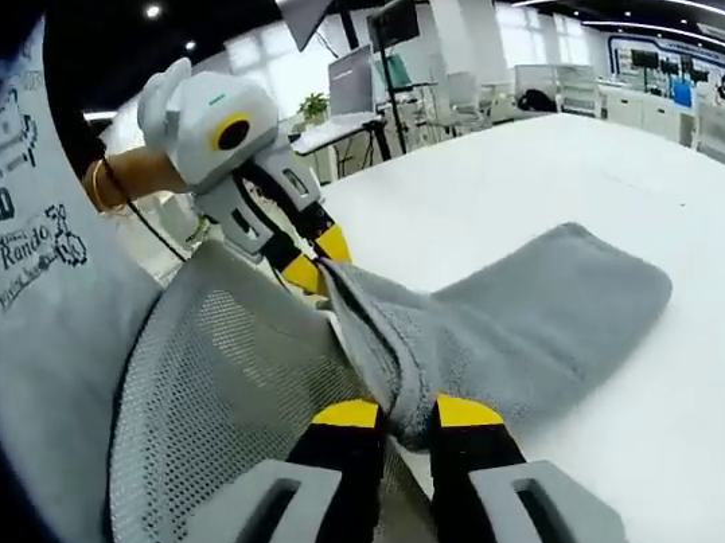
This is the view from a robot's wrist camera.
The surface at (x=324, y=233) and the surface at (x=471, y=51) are 4.62 m apart.
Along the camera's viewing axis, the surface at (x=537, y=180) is 0.44 m out.
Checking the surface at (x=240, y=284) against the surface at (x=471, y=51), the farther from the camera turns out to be the surface at (x=471, y=51).
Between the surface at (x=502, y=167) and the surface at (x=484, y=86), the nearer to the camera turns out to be the surface at (x=502, y=167).
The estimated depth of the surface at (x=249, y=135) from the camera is 0.15 m.
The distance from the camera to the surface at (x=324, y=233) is 0.20 m.
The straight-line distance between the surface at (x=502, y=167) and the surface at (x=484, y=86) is 3.68 m.
